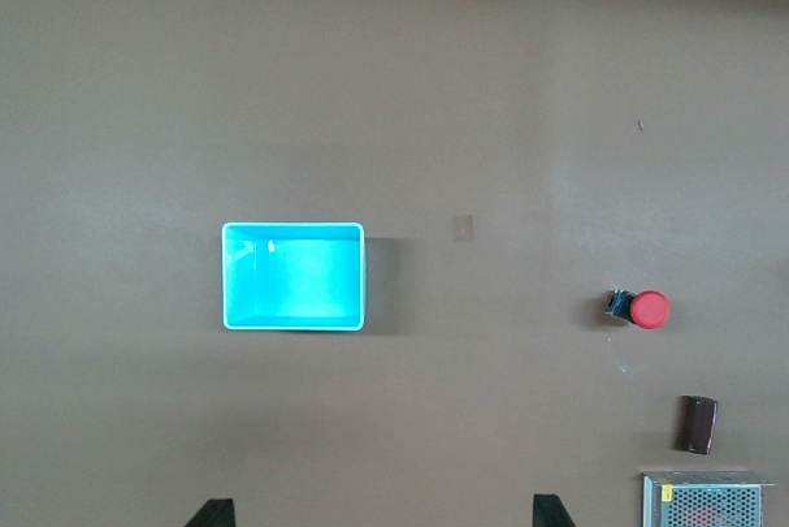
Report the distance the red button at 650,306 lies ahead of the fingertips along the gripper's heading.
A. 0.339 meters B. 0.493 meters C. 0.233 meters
A
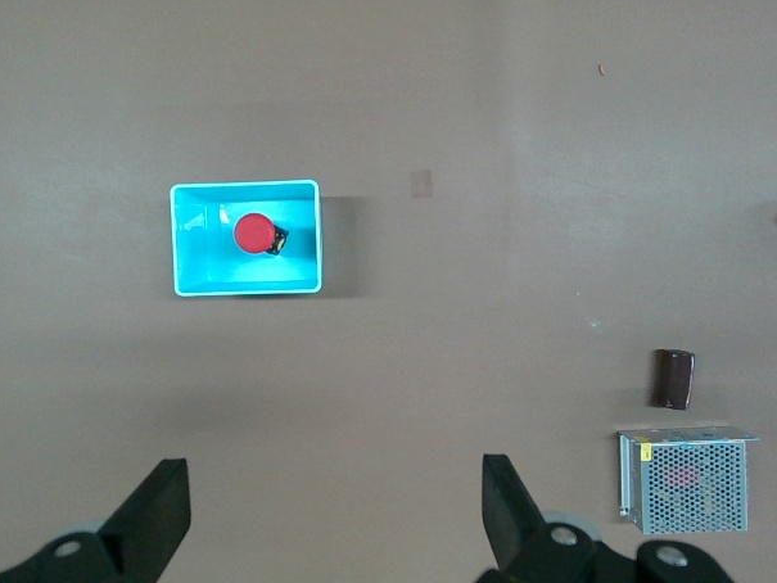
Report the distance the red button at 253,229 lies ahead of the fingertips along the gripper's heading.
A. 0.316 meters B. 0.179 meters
A
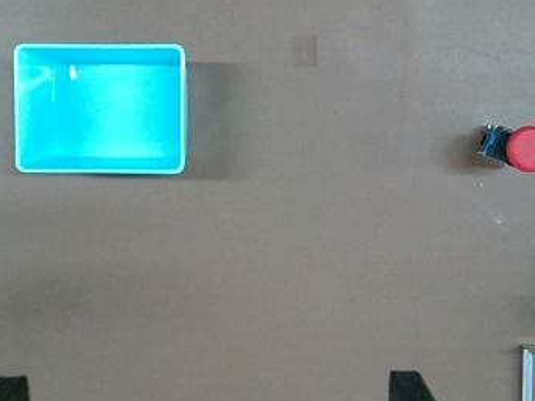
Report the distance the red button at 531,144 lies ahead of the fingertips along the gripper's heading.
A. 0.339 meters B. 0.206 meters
A
